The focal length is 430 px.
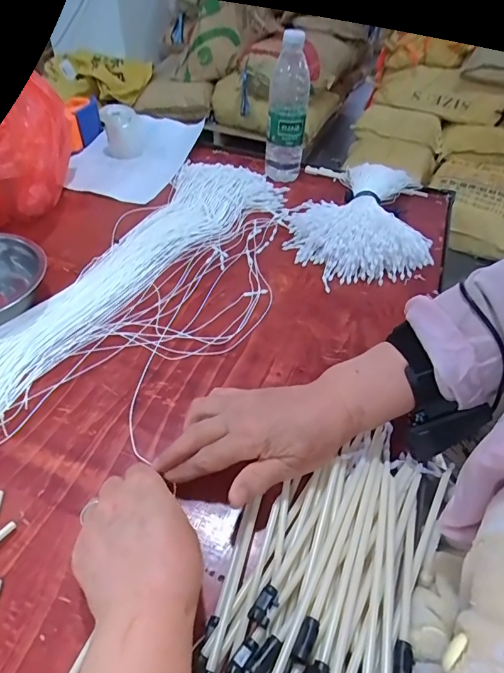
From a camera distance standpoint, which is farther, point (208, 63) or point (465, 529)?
point (208, 63)

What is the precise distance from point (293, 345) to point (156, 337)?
154 millimetres

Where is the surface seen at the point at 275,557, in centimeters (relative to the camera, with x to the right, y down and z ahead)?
(1.7, 16.3, 31.6)

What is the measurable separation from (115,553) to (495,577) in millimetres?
206

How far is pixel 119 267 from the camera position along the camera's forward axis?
556 millimetres

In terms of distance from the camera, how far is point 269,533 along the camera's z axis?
0.325m

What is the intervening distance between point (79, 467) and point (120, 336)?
0.158 meters

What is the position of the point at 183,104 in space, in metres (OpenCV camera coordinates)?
(-0.413, -1.401, 2.583)

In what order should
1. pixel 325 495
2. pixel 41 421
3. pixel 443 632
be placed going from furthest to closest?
pixel 41 421, pixel 325 495, pixel 443 632

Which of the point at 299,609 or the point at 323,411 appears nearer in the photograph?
the point at 299,609

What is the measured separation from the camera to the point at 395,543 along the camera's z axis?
0.317 m

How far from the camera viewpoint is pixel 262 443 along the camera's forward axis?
0.323 m

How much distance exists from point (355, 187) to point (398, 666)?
2.016ft

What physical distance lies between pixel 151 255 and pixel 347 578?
0.446 m

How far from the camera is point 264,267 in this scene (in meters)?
0.576

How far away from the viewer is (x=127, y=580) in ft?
0.767

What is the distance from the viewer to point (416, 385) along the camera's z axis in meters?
0.339

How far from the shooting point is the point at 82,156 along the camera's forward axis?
826mm

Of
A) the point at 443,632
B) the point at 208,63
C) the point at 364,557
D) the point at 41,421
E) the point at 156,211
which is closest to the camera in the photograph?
the point at 443,632

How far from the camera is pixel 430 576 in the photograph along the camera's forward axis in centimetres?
30.8

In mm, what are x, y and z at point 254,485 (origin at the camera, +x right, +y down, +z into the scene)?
(2, 113, 324)

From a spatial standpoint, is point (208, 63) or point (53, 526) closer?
point (53, 526)

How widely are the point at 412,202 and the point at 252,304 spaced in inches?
16.17
